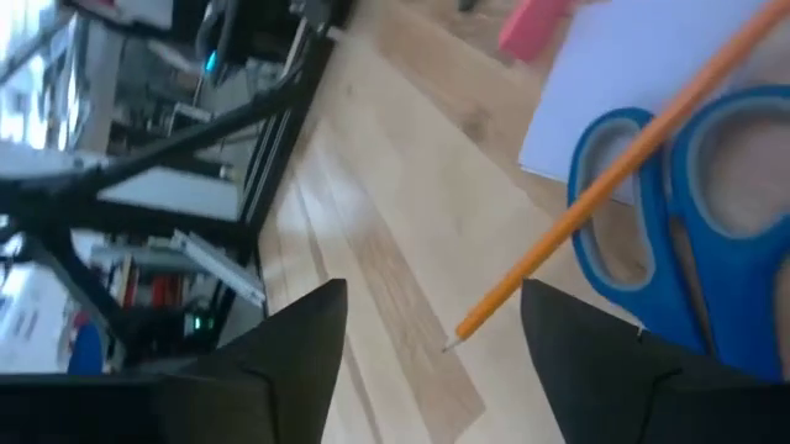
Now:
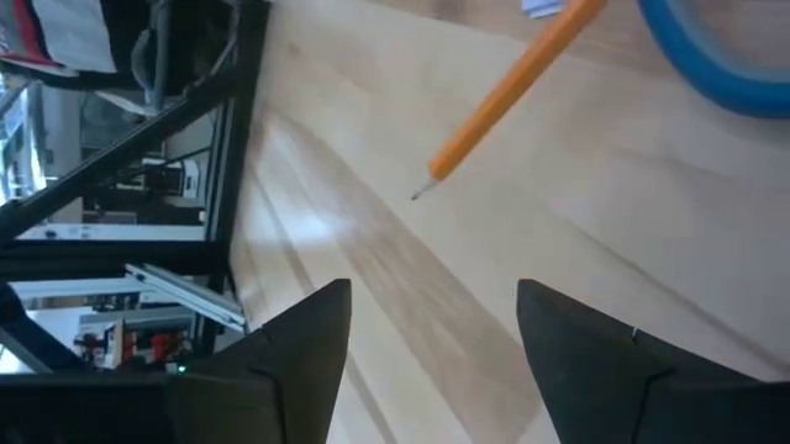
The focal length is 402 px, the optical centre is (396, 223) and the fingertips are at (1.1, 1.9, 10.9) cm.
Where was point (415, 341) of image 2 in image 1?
[399, 347]
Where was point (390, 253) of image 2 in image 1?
[384, 259]
